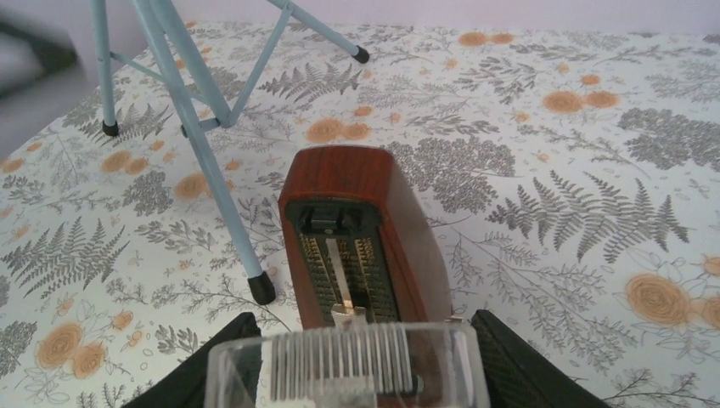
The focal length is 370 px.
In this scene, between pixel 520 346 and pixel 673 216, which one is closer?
pixel 520 346

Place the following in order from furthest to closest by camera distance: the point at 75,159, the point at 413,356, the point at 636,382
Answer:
the point at 75,159, the point at 636,382, the point at 413,356

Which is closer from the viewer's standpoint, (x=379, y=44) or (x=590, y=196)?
(x=590, y=196)

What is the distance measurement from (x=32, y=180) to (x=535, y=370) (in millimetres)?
648

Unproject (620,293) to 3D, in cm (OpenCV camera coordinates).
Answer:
(19.7, 6.6, 27.5)

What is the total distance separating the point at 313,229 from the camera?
0.402 ft

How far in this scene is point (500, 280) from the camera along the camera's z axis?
0.298 meters

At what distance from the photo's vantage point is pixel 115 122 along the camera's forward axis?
1.676 ft

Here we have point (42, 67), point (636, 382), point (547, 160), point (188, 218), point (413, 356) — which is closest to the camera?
point (413, 356)

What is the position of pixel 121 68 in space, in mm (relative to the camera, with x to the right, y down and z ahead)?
(-443, -256, 667)

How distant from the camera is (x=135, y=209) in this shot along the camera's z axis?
0.425 meters

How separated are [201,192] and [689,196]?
0.485 meters

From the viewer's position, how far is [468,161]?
38.3 centimetres

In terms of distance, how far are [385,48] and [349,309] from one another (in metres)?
0.494

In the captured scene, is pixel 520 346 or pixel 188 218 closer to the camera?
pixel 520 346

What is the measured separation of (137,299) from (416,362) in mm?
360

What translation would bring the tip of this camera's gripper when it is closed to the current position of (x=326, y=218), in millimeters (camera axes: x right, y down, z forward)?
(-13, -30, 24)

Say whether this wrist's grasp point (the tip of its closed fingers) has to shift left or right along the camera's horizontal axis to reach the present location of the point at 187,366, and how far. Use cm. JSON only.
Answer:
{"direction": "left", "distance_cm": 3.4}

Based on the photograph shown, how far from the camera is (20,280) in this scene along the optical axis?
1.266 ft

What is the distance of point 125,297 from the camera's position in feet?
1.146

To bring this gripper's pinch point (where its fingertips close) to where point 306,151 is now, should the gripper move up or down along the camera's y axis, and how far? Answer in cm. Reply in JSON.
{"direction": "up", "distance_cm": 5.4}

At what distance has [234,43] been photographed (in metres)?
0.651

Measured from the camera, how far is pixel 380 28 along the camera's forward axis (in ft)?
1.945

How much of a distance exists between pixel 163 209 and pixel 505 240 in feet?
1.208

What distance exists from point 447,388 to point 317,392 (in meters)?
0.025

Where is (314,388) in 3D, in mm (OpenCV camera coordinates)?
(-9, 35, 70)

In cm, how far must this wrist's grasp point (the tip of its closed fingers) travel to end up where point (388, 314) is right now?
5.6
